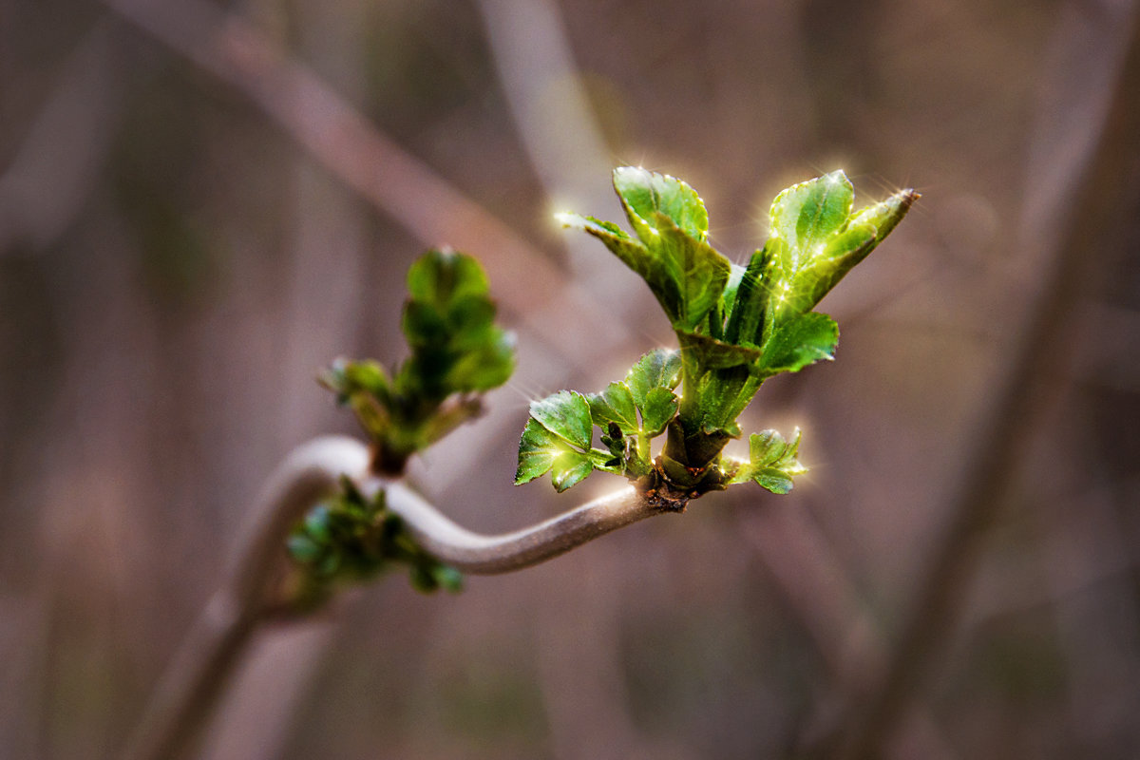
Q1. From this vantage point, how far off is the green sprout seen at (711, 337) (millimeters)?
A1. Estimated at 104 mm.

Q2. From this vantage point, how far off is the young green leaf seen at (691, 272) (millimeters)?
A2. Estimated at 105 mm.

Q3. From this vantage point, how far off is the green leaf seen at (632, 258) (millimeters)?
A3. Estimated at 107 mm.

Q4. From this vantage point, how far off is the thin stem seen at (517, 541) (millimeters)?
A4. Estimated at 121 mm.

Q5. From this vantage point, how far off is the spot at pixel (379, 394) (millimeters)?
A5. Estimated at 156 mm.

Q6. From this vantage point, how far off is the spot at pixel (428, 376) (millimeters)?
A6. Estimated at 144 mm.

